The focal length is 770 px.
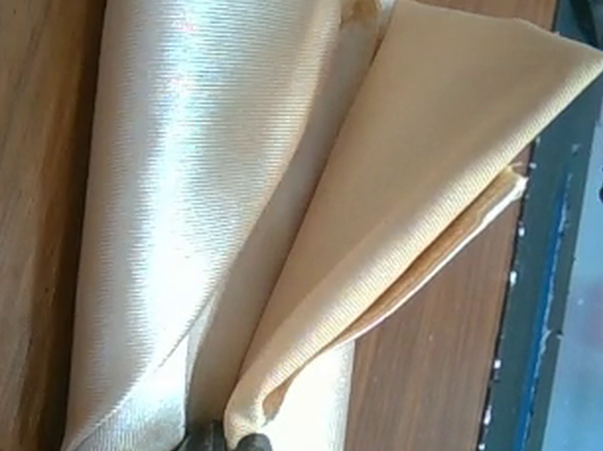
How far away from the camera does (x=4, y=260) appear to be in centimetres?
10.8

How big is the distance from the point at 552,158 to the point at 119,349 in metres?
0.342

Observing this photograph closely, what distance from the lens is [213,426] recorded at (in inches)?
5.36

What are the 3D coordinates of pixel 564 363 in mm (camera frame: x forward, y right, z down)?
(473, 162, 86)

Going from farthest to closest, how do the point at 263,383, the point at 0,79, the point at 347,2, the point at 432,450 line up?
the point at 432,450
the point at 347,2
the point at 263,383
the point at 0,79

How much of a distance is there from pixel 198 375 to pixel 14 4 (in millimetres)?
66

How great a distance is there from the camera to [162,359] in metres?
0.121

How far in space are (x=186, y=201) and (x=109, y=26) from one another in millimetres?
29

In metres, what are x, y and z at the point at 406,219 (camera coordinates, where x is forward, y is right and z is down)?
(0.140, 0.019, -0.001)

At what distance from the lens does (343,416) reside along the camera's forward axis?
180 millimetres

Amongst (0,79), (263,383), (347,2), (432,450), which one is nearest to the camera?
(0,79)

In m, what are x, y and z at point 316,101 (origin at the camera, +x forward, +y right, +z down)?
(0.160, 0.003, -0.025)

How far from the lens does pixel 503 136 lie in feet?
0.449

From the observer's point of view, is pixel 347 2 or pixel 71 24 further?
pixel 347 2

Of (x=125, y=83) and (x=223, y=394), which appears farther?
(x=223, y=394)

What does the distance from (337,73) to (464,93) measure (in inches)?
1.17

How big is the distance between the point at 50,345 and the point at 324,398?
0.071 m

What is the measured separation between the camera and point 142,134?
120mm

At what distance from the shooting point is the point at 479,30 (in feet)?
0.510

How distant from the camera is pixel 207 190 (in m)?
0.131

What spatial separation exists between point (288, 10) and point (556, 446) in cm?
40.4

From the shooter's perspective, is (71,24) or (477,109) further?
(477,109)

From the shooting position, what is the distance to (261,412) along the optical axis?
137 mm
